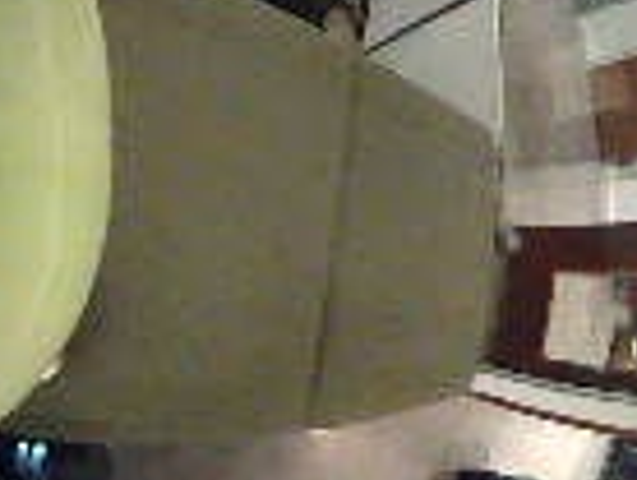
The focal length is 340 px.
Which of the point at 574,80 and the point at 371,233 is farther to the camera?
the point at 574,80

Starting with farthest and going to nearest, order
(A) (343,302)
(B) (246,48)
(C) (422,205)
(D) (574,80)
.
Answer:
(D) (574,80), (C) (422,205), (A) (343,302), (B) (246,48)

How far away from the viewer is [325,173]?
1.984 feet

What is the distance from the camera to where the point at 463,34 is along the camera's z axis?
2324 mm

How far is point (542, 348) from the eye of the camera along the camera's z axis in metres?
1.591

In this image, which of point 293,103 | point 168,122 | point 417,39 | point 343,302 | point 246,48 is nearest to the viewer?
point 168,122

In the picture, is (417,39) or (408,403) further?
(417,39)

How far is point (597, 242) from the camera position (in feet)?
4.951

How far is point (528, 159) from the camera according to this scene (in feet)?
6.233

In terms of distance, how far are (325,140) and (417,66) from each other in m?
2.617

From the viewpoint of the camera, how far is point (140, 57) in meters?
0.413

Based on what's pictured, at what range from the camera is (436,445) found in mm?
1574

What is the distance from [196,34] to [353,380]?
26.75 inches

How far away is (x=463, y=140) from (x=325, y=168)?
0.468 meters

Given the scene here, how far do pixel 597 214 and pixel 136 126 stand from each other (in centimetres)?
207.7

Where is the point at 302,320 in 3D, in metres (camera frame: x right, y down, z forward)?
(-0.027, 0.139, 0.592)

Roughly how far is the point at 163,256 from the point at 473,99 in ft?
7.893

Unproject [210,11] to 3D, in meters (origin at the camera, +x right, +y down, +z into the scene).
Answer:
(-0.175, -0.367, 0.465)

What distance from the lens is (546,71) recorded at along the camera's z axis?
6.041 feet

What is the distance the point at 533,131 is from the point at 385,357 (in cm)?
190.2

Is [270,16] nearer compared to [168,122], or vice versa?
[168,122]

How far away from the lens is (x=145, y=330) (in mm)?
447

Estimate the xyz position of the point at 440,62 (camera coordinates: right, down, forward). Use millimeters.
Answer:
(1022, -1406, 2490)
